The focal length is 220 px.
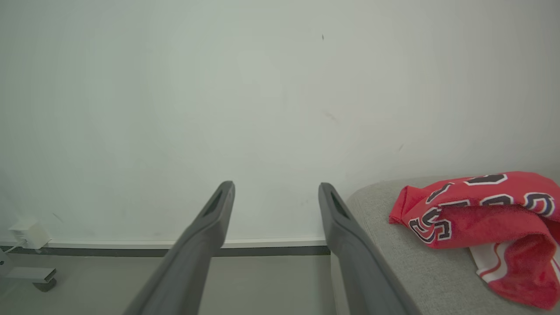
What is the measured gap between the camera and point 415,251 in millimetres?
255

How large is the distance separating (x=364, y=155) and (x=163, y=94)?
0.493 m

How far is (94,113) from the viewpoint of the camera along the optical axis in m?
0.512

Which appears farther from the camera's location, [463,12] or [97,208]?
[97,208]

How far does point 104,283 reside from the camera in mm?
658

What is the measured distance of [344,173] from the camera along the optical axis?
544 mm

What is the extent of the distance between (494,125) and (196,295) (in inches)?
25.99

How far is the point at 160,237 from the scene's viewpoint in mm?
696

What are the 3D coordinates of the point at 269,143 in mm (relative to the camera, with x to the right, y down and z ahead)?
(-24, -75, 521)

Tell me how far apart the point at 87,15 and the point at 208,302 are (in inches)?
28.63

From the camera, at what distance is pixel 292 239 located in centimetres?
66.2

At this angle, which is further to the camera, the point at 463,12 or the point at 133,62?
the point at 133,62

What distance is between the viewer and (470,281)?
0.205 metres

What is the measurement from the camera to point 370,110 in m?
0.467

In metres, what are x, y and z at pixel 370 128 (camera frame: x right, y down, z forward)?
(0.210, -0.106, 0.485)

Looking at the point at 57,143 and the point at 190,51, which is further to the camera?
the point at 57,143

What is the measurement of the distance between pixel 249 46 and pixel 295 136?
8.29 inches

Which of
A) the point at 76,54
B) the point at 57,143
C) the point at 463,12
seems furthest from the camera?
the point at 57,143

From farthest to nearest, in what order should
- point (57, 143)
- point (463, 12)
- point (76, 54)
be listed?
point (57, 143)
point (76, 54)
point (463, 12)

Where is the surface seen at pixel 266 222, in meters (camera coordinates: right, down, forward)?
(-0.039, 0.145, 0.639)

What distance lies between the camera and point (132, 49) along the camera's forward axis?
441 mm

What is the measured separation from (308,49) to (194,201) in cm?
48.9

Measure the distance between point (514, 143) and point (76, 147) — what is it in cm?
110.4
